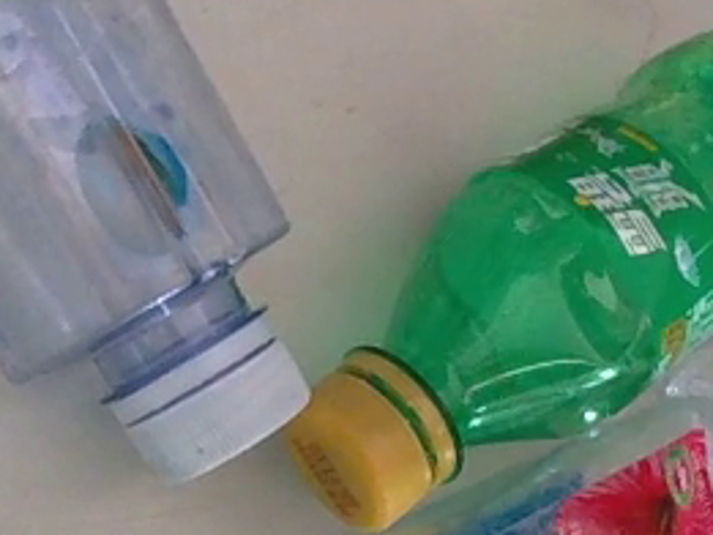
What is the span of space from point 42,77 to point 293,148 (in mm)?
84

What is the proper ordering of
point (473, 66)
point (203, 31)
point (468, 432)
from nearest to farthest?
point (468, 432) < point (203, 31) < point (473, 66)

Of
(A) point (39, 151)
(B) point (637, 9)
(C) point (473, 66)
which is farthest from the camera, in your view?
(B) point (637, 9)

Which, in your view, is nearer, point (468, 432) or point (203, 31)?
point (468, 432)

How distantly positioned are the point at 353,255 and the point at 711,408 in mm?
88

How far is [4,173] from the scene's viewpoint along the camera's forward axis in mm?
169

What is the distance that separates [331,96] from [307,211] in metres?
0.030

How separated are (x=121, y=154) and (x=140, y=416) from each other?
0.045m

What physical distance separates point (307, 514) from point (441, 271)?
2.32 inches

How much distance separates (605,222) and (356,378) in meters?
0.059

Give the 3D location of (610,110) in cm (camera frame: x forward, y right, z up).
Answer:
(24.4, 5.9, 3.6)

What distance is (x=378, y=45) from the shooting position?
0.266 m

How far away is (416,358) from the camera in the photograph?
209mm

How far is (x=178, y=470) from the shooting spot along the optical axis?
18.4cm

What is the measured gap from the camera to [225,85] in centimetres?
24.3

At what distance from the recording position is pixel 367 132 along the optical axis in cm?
25.9

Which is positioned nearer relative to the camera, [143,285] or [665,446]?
[143,285]

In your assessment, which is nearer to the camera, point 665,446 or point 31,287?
point 31,287

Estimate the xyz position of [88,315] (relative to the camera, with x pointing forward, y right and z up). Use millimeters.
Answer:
(171, -41, -7)

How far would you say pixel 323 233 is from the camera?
246 millimetres

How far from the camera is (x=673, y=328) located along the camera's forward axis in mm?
217

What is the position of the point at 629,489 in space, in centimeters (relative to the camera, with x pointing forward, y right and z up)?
(20.8, 5.4, -4.4)

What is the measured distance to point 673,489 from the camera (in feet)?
0.707
